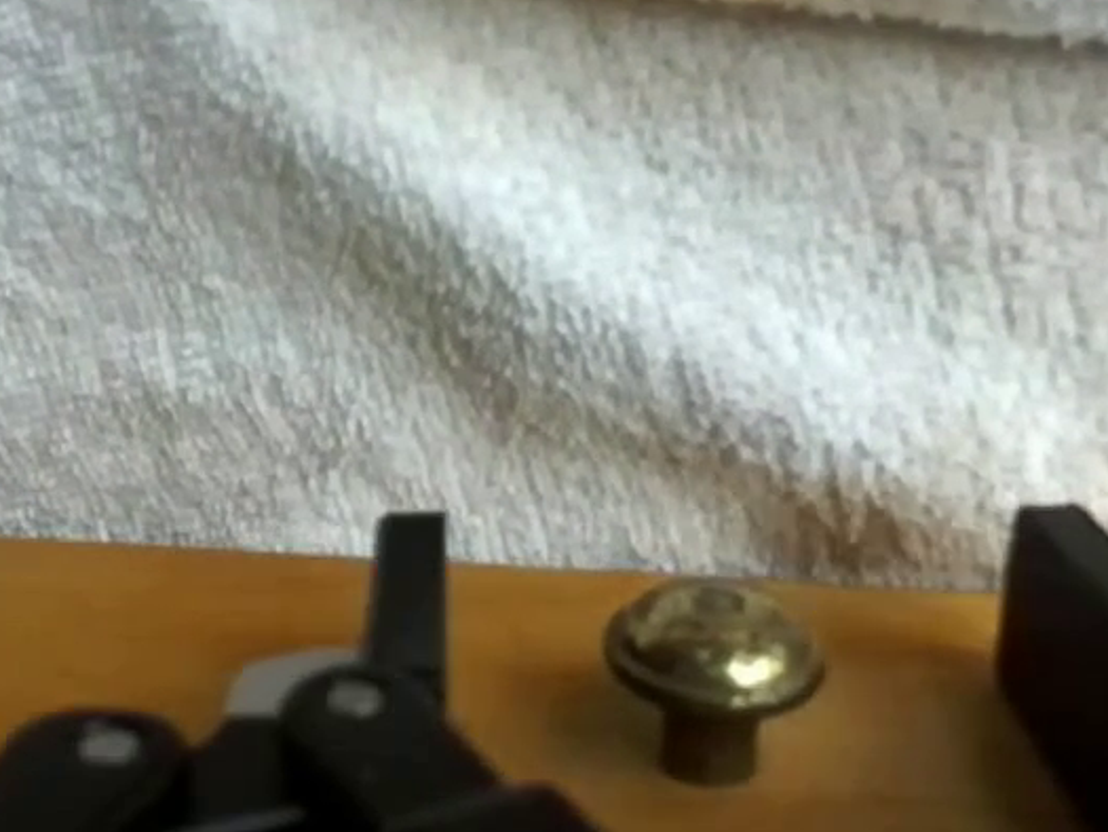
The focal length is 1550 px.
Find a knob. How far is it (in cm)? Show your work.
Pixel: (714, 653)
Edge pixels: (623, 608), (763, 720)
Size in pixels = sqrt((763 - 623)^2 + (720 - 608)^2) = 179 px
Real size: about 1.8 cm
Distance = focal length * real size / size in pixels = 1550 * 1.8 / 179 = 15.6 cm
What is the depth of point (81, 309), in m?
0.198
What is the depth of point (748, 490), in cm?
19.0
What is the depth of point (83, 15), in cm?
18.0
